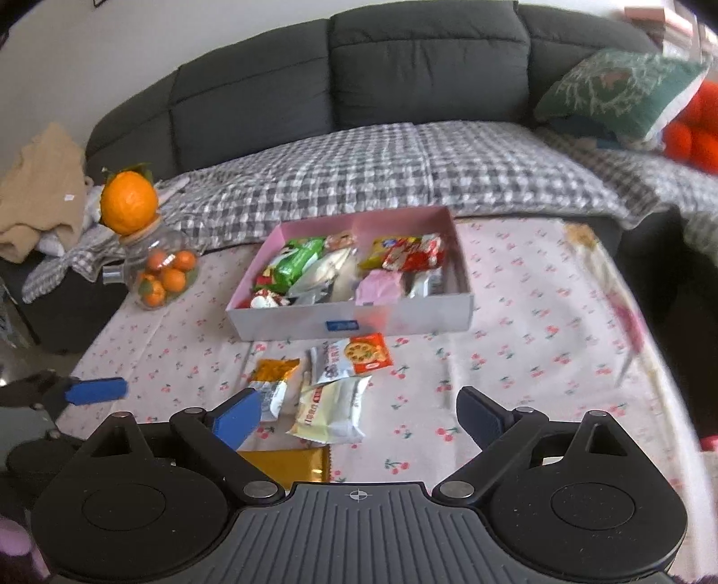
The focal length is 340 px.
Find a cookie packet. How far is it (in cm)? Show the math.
Pixel: (355, 357)
Edges: (311, 366), (387, 347)
Span in the image = sqrt((387 - 311)^2 + (366 - 347)^2) = 78 px
Physical span: about 7.2 cm
Distance from the camera = focal length * physical span / span in the image = 340 * 7.2 / 78 = 31.4 cm
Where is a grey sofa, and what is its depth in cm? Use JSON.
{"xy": [426, 63], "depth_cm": 70.8}
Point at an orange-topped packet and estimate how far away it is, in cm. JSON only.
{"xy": [274, 375], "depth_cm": 30.1}
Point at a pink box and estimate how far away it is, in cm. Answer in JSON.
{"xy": [350, 321], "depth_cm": 32.1}
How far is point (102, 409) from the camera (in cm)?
32.3
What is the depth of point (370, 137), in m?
0.74
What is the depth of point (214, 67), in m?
0.84
